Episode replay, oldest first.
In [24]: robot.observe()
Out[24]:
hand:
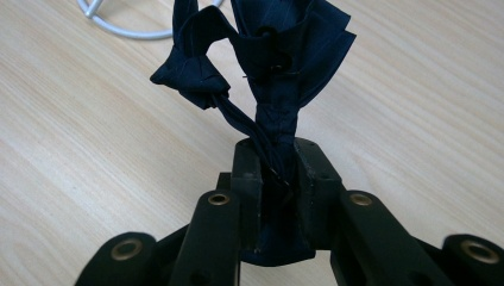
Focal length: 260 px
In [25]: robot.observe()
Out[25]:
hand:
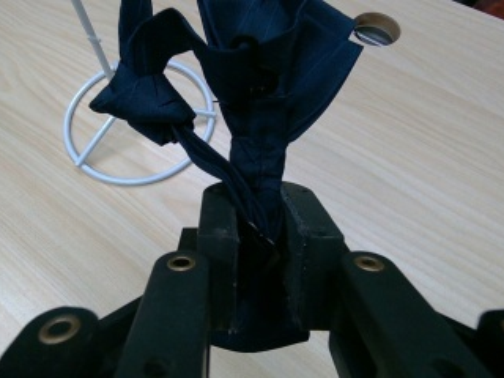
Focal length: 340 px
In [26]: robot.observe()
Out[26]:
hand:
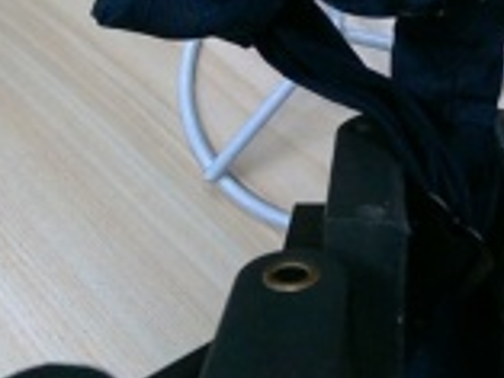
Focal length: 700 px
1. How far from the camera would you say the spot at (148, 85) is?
Depth: 0.288 metres.
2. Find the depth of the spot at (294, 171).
Its depth is about 0.260 metres.
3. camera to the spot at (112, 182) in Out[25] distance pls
I'd estimate 0.273 metres.
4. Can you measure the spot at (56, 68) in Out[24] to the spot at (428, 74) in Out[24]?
The distance is about 0.302 metres.
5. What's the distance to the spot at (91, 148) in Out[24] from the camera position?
0.192 metres, roughly.
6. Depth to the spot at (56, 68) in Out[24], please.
It's roughly 0.205 metres from the lens.
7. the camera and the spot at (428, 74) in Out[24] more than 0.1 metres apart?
Yep.
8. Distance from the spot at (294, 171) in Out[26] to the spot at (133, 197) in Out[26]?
The distance is about 0.061 metres.
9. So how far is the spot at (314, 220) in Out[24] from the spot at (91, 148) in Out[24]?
Approximately 0.180 metres.
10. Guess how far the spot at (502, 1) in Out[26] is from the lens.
I'd estimate 0.084 metres.
